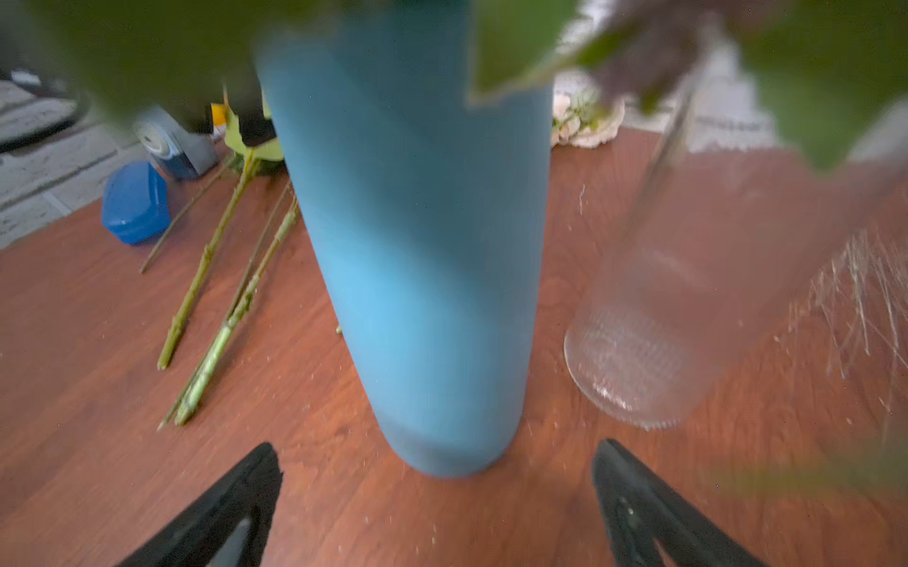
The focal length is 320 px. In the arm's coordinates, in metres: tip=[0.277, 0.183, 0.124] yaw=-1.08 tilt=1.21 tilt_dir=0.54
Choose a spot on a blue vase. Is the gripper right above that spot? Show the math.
Blue vase: pixel (421, 176)
Spot straight below the gripper: (457, 520)
Offset right in the picture ≈ 0.005 m (measured in the arm's xy plane; from this camera angle, the point appears left of the landing spot)
Offset up in the picture ≈ 0.041 m
Picture right, in the arm's axes = (cos(yaw), sin(yaw)) = (cos(-1.08), sin(-1.08)) = (0.471, -0.882)
Picture up, in the arm's axes = (-sin(yaw), cos(yaw)) = (0.882, 0.471)
Move = offset right · picture right + offset up · picture up = 0.005 · (0.471, -0.882) + 0.041 · (0.882, 0.471) = (0.039, 0.015) m
New position = tip + move = (0.277, 0.183) + (0.039, 0.015) = (0.316, 0.198) m
Distance to move = √(0.039² + 0.015²) = 0.042 m
Lined up (within 0.02 m)? 0.042 ≥ 0.02, so no
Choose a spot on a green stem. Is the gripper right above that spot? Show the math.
Green stem: pixel (178, 323)
Spot straight below the gripper: (457, 520)
Offset right in the picture ≈ -0.251 m
Offset up in the picture ≈ 0.144 m
Picture right, in the arm's axes = (cos(yaw), sin(yaw)) = (cos(-1.08), sin(-1.08)) = (0.471, -0.882)
Picture up, in the arm's axes = (-sin(yaw), cos(yaw)) = (0.882, 0.471)
Move = offset right · picture right + offset up · picture up = -0.251 · (0.471, -0.882) + 0.144 · (0.882, 0.471) = (0.009, 0.289) m
New position = tip + move = (0.277, 0.183) + (0.009, 0.289) = (0.286, 0.472) m
Distance to move = √(0.009² + 0.289²) = 0.289 m
Lined up (within 0.02 m)? 0.289 ≥ 0.02, so no
